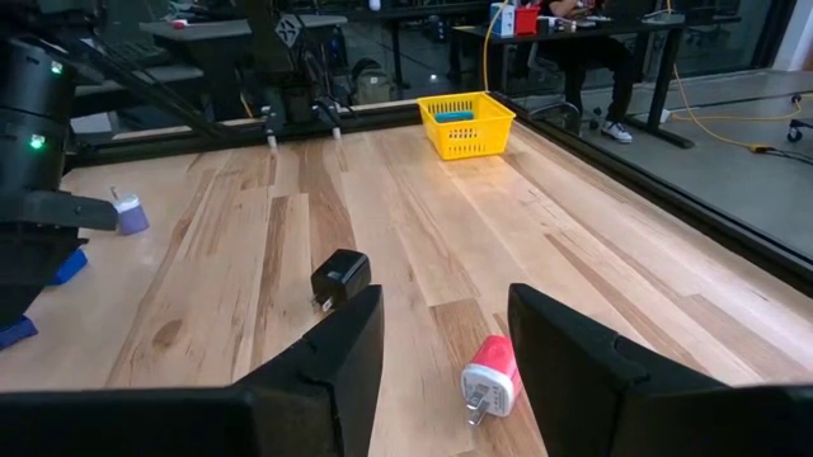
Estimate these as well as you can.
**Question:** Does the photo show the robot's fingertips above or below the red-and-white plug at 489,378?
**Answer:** above

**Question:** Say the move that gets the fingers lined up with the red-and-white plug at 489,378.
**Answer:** right: 3.1 cm and down: 9.7 cm

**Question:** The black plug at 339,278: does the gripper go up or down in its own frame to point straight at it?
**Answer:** down

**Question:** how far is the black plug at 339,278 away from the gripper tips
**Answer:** 21.1 cm

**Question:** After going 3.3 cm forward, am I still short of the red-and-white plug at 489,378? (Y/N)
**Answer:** Y

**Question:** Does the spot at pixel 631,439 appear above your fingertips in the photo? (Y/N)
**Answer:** N

